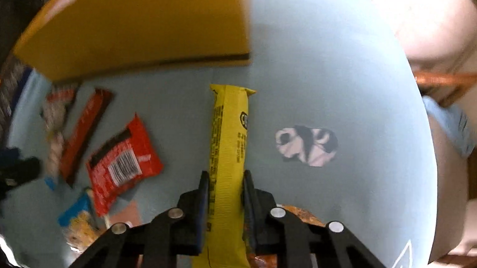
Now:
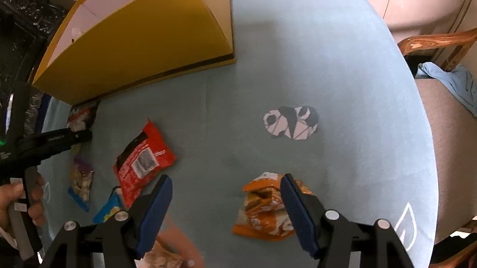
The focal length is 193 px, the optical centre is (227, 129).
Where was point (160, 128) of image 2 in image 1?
[148, 128]
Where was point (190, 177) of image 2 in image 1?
[178, 194]
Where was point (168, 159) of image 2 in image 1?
[153, 168]
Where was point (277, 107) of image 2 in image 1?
[292, 125]
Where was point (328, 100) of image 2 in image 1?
[348, 126]
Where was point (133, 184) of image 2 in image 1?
[108, 191]
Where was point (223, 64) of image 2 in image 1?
[233, 65]
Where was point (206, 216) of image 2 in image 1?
hidden
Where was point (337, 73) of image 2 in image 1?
[359, 98]
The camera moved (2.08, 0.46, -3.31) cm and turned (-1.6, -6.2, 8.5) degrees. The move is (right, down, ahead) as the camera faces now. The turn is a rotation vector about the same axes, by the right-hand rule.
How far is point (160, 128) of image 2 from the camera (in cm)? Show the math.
In image 1: (148, 128)
Lens distortion: too large to triangulate
Depth ≈ 21.2 cm
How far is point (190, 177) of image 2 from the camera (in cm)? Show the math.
In image 1: (178, 194)
Lens distortion: too large to triangulate
Depth ≈ 18.3 cm
